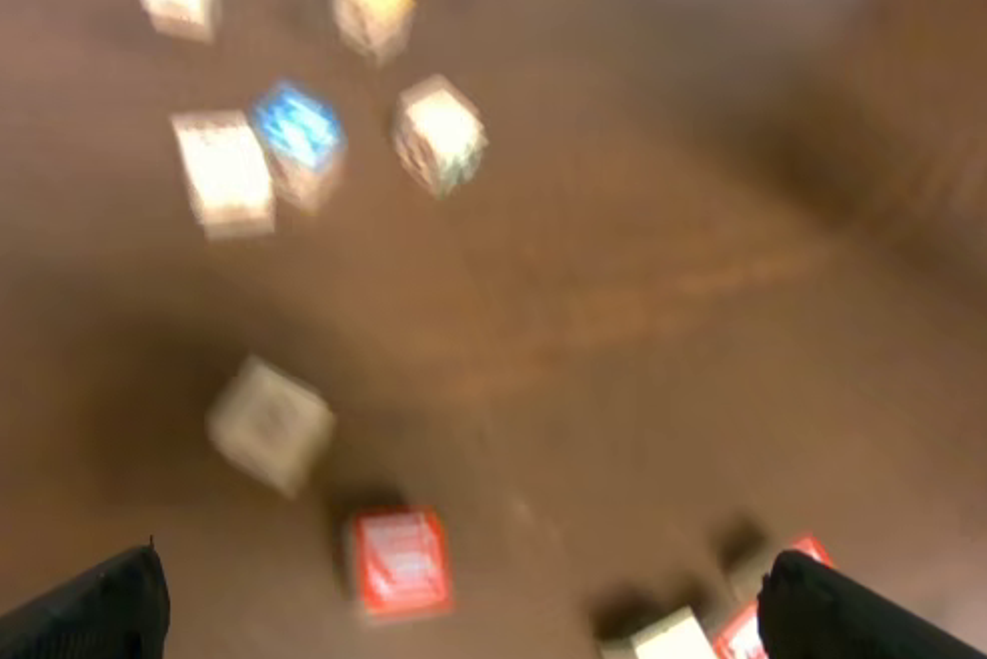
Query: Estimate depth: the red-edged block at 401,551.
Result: Roughly 22.8cm.
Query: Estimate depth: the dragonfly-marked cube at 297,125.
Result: Roughly 29.2cm.
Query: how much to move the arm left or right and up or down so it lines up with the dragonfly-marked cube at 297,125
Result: 7.5cm left; 3.6cm up.
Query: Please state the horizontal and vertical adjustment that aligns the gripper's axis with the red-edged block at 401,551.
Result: 2.2cm left; 9.0cm down.
